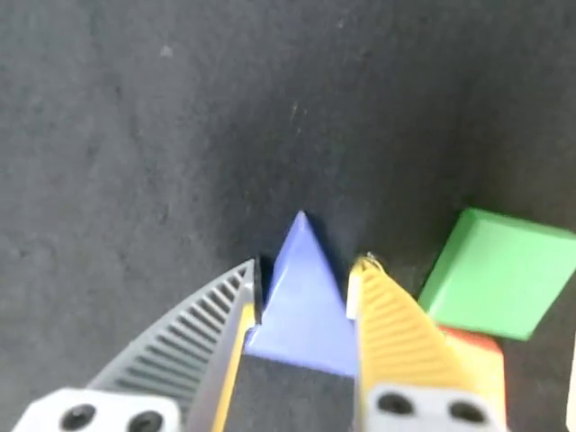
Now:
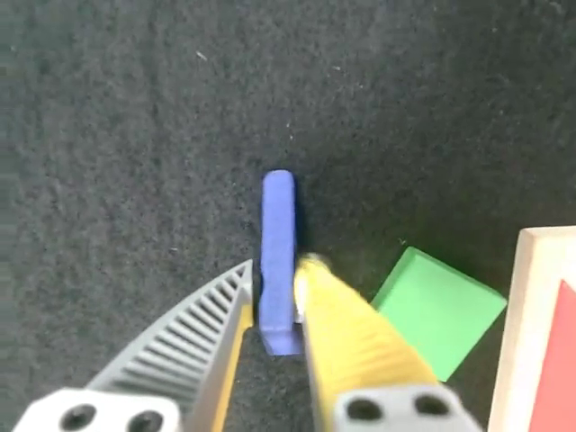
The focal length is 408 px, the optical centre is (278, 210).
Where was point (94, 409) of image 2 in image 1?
on the gripper
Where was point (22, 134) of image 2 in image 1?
out of view
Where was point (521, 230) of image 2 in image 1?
out of view
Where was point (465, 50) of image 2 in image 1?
out of view
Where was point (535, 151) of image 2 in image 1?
out of view
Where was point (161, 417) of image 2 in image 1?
on the gripper
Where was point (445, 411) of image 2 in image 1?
on the gripper
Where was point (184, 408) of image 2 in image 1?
on the gripper
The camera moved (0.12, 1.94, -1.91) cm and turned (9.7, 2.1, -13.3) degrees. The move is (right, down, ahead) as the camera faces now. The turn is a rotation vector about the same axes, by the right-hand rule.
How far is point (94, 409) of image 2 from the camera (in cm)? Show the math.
Match in image 1: it moves with the camera, so can't triangulate
Depth ≈ 7.2 cm
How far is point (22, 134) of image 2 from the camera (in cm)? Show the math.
Match in image 1: out of view, so can't triangulate
Depth ≈ 12.2 cm
